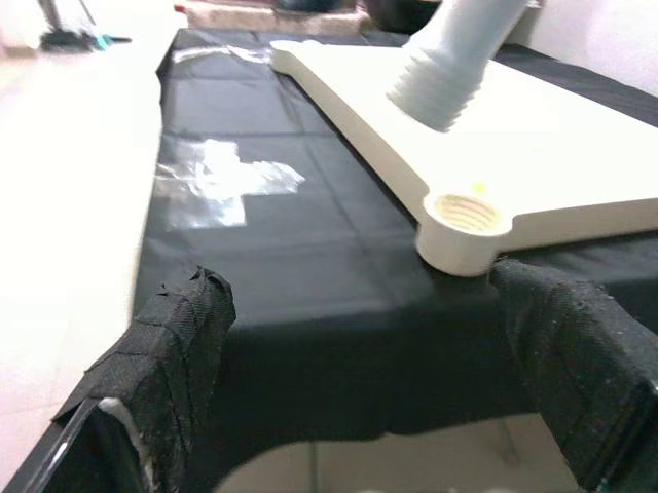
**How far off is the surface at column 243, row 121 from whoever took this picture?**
46.6 cm, roughly.

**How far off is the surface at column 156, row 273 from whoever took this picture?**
24.8 cm, roughly.

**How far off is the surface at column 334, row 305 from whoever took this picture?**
24.1 cm, roughly.

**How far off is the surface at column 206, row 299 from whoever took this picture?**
8.5 cm, roughly.

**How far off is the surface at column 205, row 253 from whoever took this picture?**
26.9 cm, roughly.

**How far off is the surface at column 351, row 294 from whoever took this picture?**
25.1 cm, roughly.

